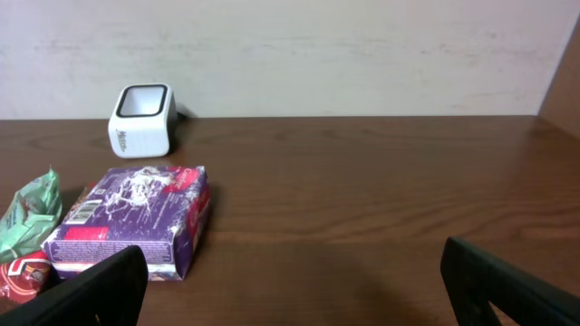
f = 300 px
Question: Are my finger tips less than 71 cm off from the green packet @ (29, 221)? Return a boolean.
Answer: True

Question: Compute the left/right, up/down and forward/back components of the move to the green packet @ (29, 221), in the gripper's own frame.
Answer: Left by 25.7 cm / down by 10.2 cm / forward by 16.4 cm

